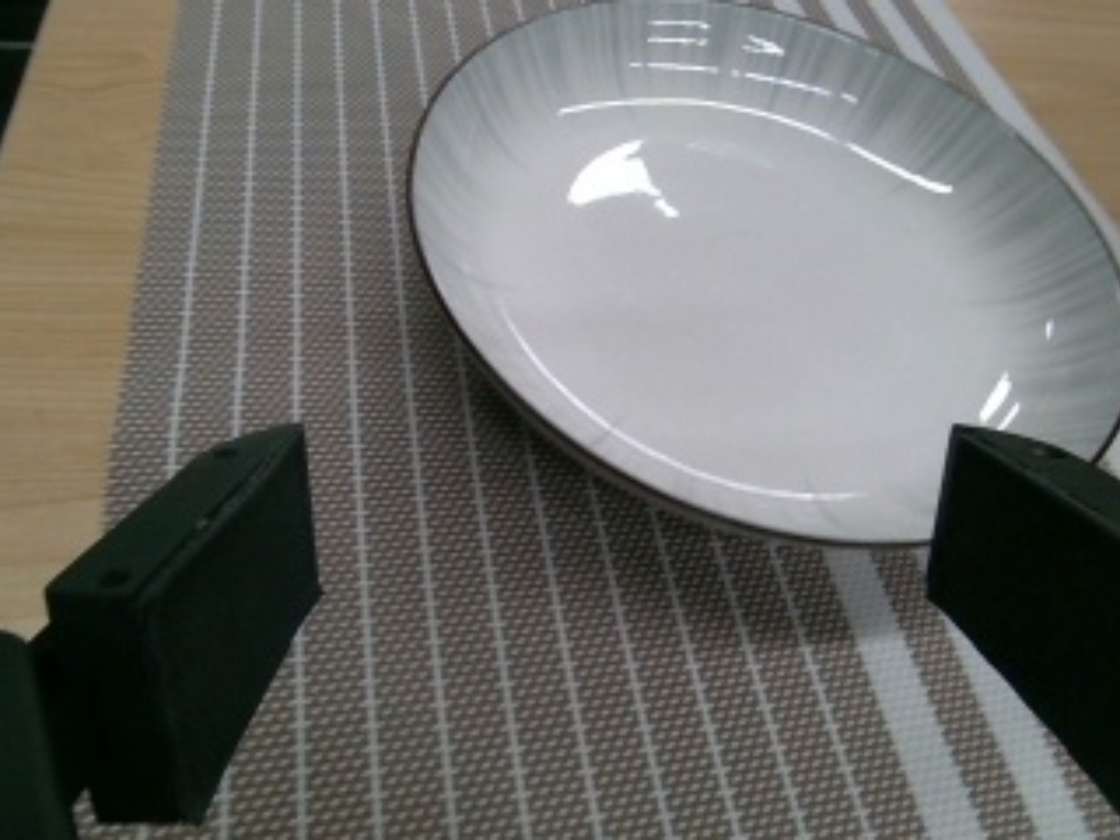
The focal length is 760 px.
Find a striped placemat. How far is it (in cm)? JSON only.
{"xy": [579, 666], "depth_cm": 15.1}
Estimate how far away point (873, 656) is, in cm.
16.1
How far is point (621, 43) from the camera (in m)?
0.227
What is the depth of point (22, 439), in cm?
15.9
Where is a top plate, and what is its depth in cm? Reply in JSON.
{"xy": [775, 271], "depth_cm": 21.8}
